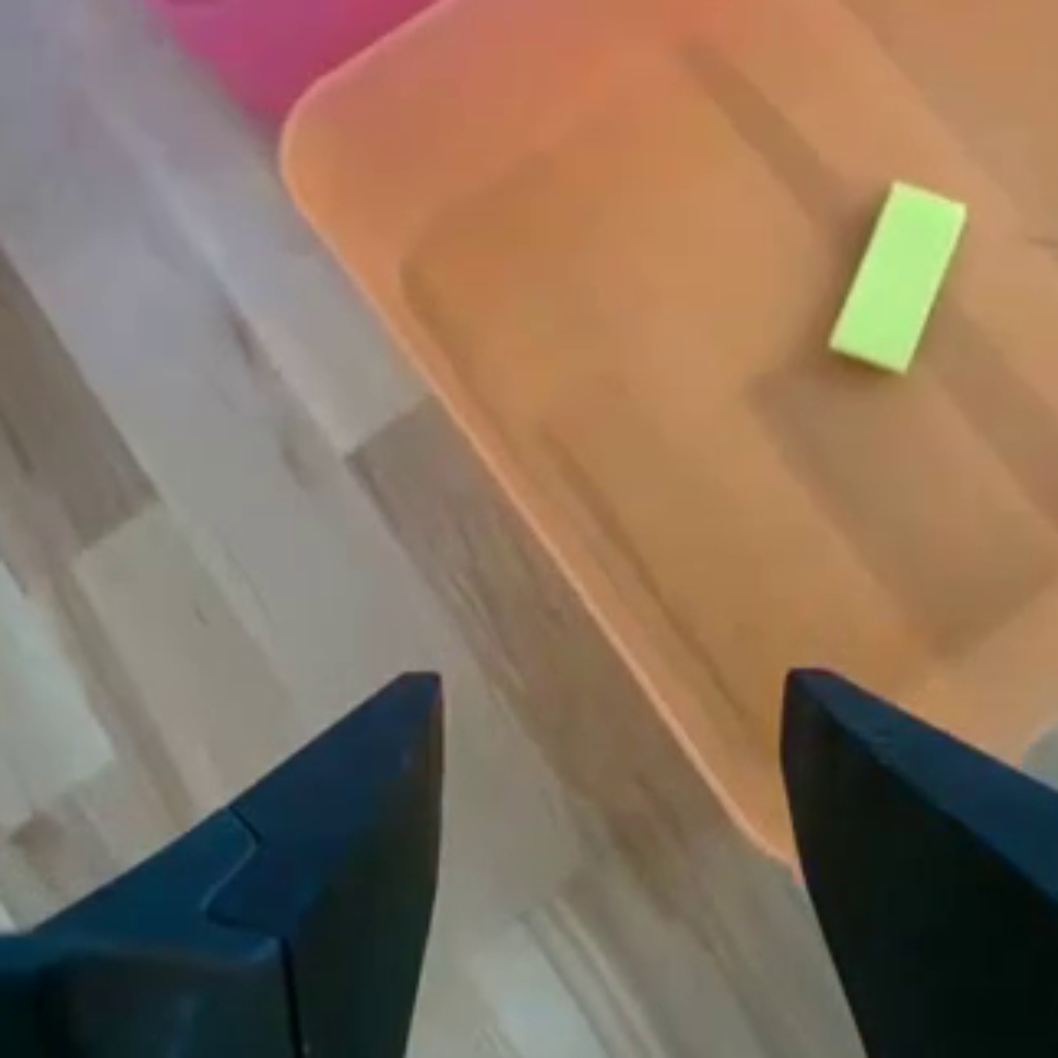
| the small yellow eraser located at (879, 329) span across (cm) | 2 |
